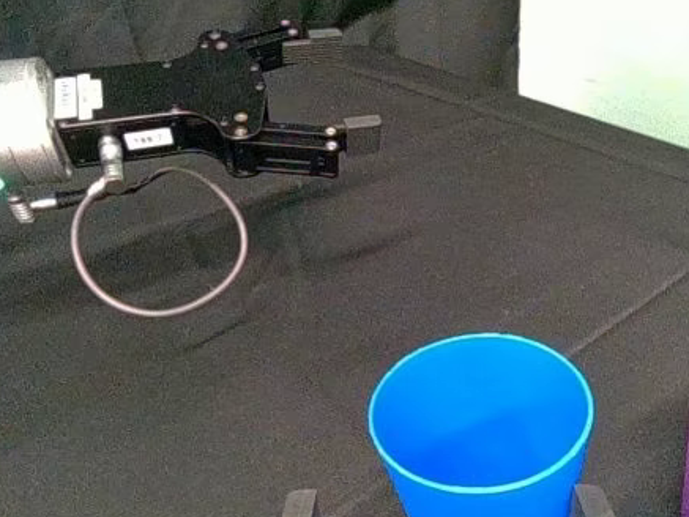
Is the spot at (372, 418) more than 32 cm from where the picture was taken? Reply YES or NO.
NO
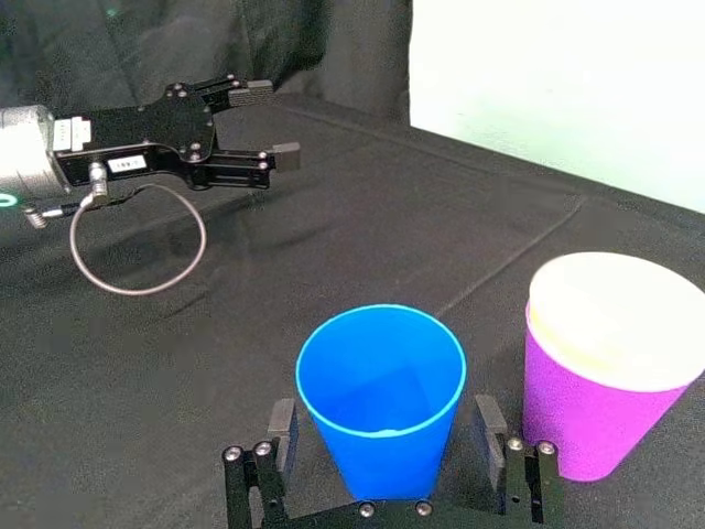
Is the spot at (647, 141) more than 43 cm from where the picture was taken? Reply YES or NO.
YES
